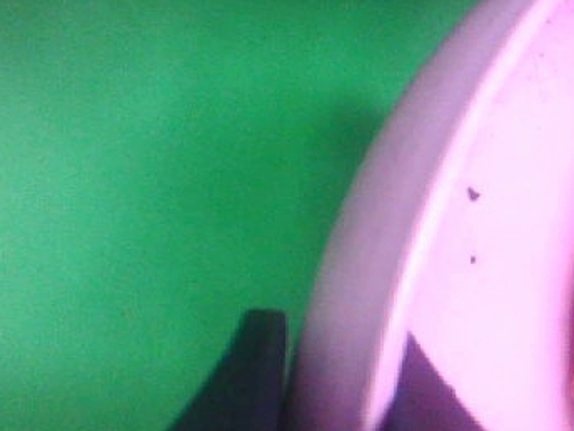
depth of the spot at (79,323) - 23 cm
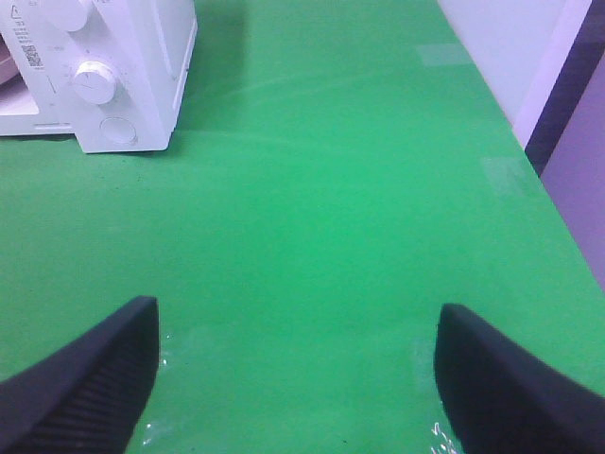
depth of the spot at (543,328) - 39 cm
